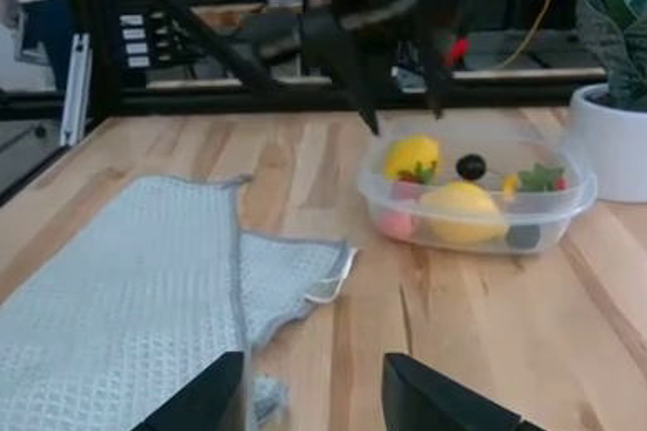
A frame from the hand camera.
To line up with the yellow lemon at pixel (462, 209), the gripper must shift right.
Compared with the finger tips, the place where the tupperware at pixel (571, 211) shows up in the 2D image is higher.
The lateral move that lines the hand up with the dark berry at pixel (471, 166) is 16 centimeters to the right.
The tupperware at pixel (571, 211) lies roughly 32 centimeters from the fingertips.
